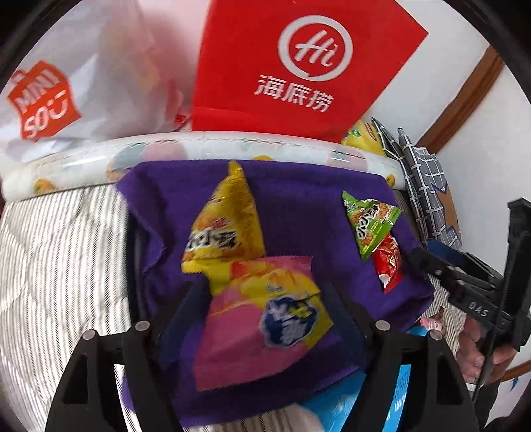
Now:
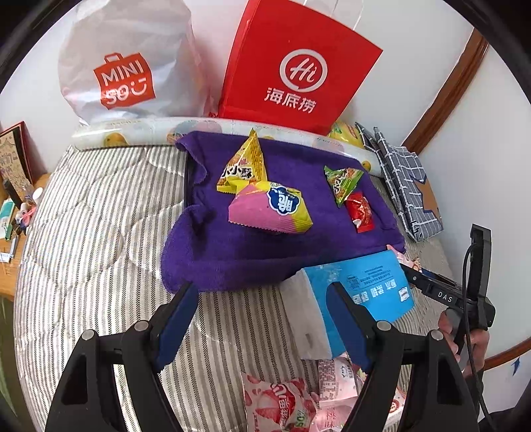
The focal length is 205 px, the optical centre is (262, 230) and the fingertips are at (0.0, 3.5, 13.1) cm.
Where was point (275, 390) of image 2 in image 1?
out of view
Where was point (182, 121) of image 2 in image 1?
[124, 148]
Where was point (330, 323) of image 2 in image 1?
out of view
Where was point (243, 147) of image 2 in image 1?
[219, 196]
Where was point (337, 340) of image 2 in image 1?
out of view
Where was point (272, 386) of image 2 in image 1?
out of view
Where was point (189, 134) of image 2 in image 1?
[135, 169]
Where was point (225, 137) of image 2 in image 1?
[193, 165]
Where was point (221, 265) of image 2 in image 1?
[201, 422]
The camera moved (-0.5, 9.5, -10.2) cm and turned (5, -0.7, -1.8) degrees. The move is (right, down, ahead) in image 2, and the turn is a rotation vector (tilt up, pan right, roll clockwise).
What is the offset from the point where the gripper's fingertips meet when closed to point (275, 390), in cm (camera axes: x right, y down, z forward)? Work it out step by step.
Same point in image 1: out of view, so can't triangulate
Depth by eye ≈ 13.5 cm
Right of the camera ≈ 1.1 cm
Down from the camera ≈ 13.6 cm
Offset = (right, down, depth) − fingertips = (1.1, 13.6, 13.5) − (0.0, 3.5, 13.1) = (1.1, 10.1, 0.4) cm
Between the fingers? no
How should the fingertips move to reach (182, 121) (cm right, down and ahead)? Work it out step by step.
Same point in image 1: (124, 148)
Lens distortion: too large to triangulate
Depth by eye ≈ 25.6 cm
Right of the camera ≈ -11.9 cm
Down from the camera ≈ -16.2 cm
Offset = (right, down, depth) − fingertips = (-11.9, -16.2, 25.6) − (0.0, 3.5, 13.1) = (-11.9, -19.7, 12.5) cm
Between the fingers? no
